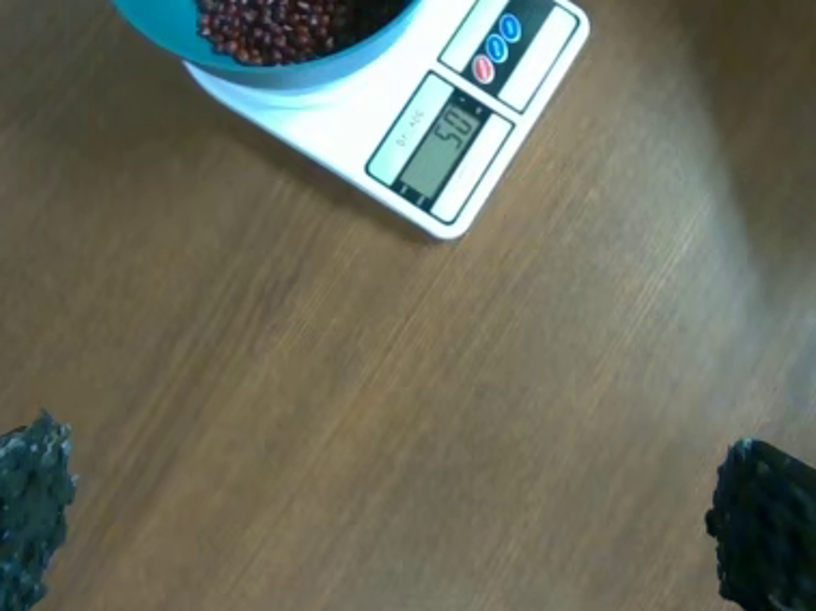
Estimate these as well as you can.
The camera sees the scale @ x=418, y=125 at a depth of 14.8 inches.
